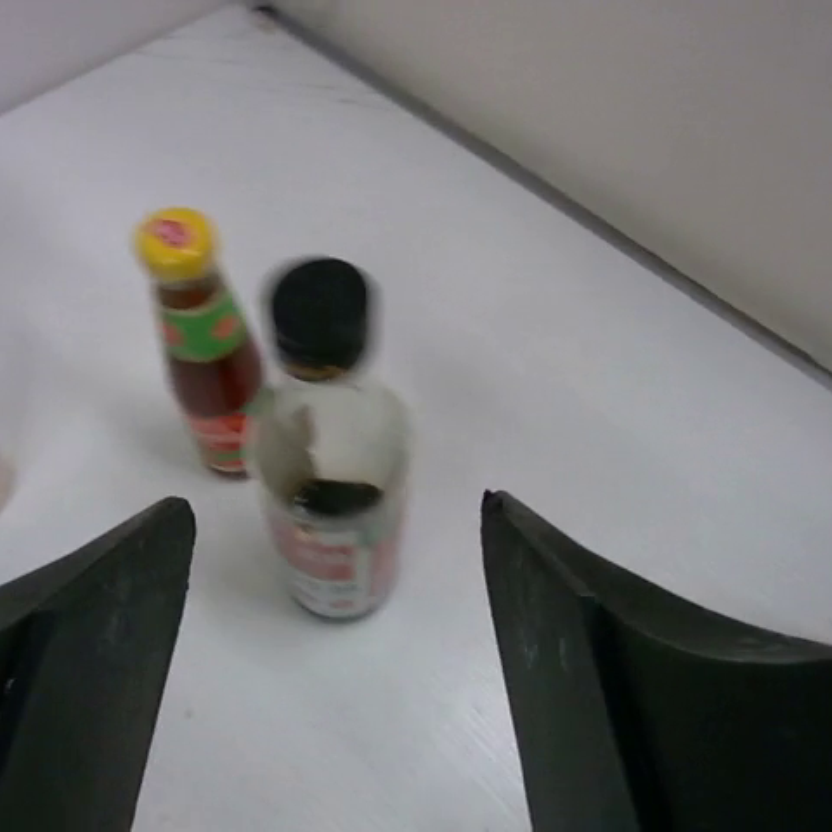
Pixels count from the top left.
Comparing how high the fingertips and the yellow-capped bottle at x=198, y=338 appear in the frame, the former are lower.
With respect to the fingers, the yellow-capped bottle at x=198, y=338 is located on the left.
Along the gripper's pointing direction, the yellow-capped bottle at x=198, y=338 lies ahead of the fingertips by 0.15 m.
